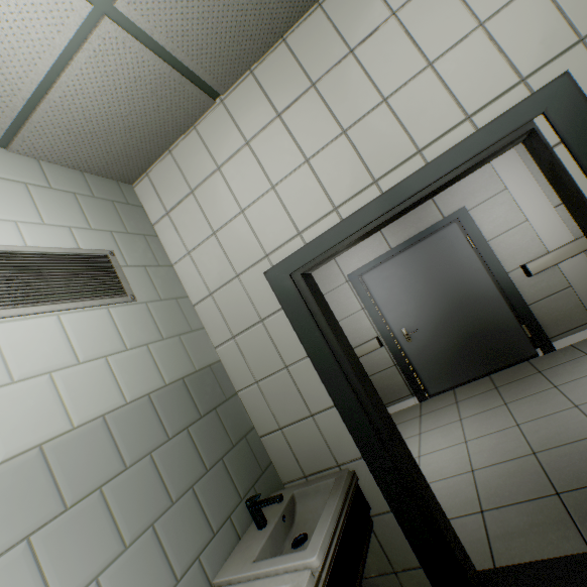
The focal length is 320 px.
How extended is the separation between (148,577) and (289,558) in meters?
0.55

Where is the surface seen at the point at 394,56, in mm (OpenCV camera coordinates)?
(520, -1213, 1657)

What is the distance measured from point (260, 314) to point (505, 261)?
3.76m

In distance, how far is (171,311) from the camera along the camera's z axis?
81.5 inches

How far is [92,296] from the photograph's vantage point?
1.64 m

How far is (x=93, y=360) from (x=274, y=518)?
1195 mm

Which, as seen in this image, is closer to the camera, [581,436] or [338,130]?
[338,130]

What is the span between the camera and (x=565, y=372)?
11.4ft

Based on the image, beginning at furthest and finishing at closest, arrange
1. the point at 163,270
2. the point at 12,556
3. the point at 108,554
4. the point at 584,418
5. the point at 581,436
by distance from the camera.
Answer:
the point at 584,418, the point at 581,436, the point at 163,270, the point at 108,554, the point at 12,556

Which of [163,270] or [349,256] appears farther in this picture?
[349,256]

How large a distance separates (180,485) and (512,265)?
454cm

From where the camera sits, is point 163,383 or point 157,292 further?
point 157,292

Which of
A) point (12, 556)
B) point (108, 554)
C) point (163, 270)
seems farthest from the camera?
point (163, 270)

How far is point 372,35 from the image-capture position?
1.69m

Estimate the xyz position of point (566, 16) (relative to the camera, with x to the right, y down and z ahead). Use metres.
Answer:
(1.18, -1.19, 1.39)

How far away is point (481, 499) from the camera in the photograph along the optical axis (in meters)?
2.42

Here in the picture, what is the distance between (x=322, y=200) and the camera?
1862mm

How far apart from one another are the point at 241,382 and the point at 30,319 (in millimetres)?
1212

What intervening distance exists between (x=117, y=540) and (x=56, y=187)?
1.77m

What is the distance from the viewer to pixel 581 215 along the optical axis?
1.50 m

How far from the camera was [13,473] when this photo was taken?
109 cm

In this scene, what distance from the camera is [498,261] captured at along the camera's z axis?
4257 mm

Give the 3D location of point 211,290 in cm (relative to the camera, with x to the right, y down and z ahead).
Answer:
(-56, -2, 220)
